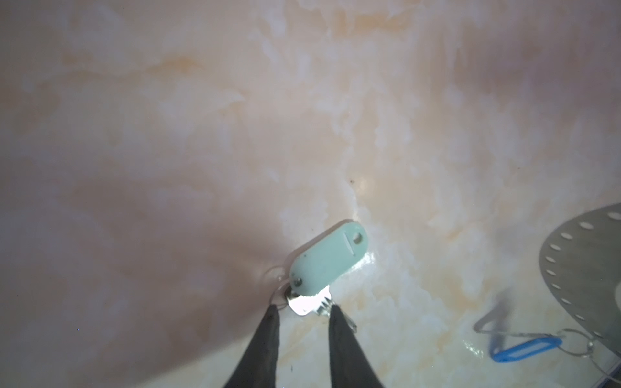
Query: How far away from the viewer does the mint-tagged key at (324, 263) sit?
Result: 12 cm
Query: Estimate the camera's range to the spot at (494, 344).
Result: 18 cm
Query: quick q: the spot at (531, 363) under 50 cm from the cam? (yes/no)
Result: yes
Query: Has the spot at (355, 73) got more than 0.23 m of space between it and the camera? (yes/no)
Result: no
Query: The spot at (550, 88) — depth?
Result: 17 cm
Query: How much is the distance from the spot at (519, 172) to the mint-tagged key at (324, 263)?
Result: 17 cm
